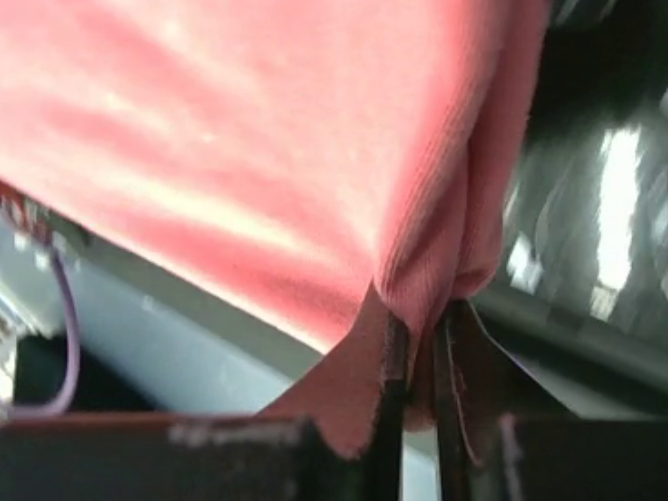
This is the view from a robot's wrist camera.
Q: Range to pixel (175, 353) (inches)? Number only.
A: 19.6
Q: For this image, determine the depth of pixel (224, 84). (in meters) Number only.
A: 0.158
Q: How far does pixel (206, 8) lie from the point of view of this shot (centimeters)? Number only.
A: 14.8
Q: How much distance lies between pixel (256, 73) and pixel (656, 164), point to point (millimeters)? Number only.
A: 82
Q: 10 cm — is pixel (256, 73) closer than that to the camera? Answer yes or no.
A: no
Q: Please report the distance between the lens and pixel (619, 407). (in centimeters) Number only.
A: 19.8
